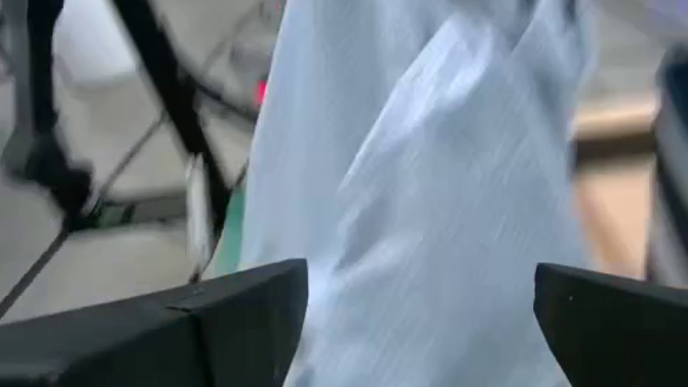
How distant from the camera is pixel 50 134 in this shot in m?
0.69

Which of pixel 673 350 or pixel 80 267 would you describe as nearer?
pixel 673 350

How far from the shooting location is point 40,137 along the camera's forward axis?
0.68 m

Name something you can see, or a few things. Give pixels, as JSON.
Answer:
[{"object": "hanging shirt", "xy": [419, 161]}]

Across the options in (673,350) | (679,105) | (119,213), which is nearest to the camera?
(673,350)

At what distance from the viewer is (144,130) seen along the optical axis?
3.40m

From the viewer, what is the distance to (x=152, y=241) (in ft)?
7.73

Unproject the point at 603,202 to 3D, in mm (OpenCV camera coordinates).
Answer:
(352, 12, 576)

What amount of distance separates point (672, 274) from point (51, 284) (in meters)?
2.53

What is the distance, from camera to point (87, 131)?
140.94 inches

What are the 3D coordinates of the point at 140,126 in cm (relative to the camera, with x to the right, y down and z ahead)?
(-151.6, -49.9, 348.2)

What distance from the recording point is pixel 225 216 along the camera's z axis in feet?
2.27

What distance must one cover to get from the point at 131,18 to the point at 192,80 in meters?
0.10

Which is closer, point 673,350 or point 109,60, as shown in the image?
point 673,350

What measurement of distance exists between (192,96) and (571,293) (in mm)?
606

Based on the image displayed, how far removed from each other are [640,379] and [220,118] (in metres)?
0.64

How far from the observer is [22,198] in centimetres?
286.7

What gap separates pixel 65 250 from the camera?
2423 millimetres
